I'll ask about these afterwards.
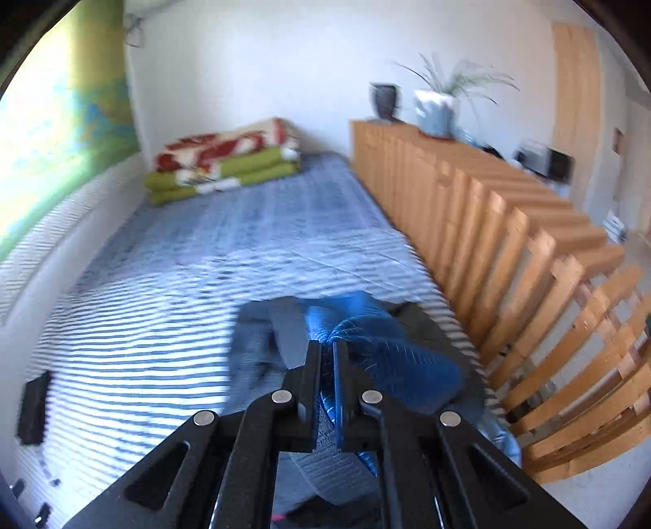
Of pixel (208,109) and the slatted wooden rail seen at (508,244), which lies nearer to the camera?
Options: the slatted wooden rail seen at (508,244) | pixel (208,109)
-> the slatted wooden rail seen at (508,244)
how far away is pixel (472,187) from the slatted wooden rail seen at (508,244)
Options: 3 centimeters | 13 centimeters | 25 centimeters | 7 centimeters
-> 13 centimeters
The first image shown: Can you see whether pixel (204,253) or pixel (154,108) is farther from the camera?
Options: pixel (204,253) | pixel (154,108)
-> pixel (154,108)
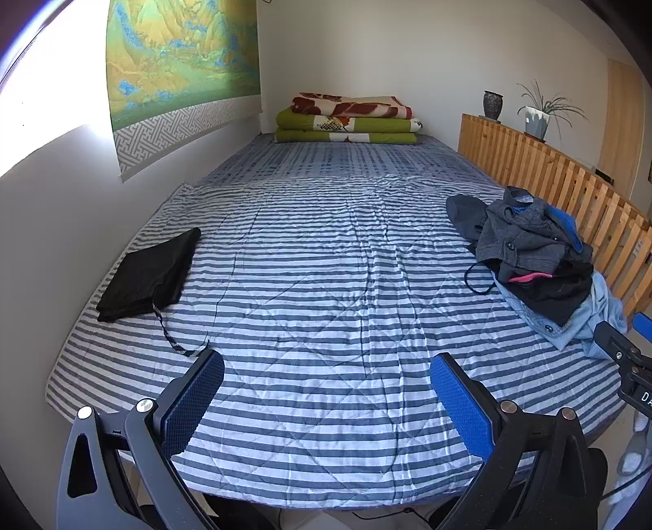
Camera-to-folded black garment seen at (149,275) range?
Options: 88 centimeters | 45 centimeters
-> 45 centimeters
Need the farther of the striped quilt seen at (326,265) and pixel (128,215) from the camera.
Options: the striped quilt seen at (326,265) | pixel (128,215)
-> pixel (128,215)
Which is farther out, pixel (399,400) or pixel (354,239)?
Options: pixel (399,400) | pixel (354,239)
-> pixel (354,239)
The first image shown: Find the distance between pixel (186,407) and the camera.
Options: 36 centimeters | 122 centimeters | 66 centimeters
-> 36 centimeters
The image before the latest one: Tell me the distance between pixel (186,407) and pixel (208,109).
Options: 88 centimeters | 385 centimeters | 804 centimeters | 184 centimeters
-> 184 centimeters
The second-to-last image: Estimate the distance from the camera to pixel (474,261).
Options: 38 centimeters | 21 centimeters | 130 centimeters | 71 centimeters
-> 38 centimeters
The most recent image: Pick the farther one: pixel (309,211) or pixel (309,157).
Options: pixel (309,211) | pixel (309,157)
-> pixel (309,157)
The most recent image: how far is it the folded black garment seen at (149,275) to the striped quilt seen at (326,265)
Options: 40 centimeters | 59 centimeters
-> 40 centimeters
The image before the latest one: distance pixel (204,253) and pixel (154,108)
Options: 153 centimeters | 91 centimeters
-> 153 centimeters
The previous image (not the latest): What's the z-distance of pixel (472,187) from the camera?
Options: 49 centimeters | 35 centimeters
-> 35 centimeters
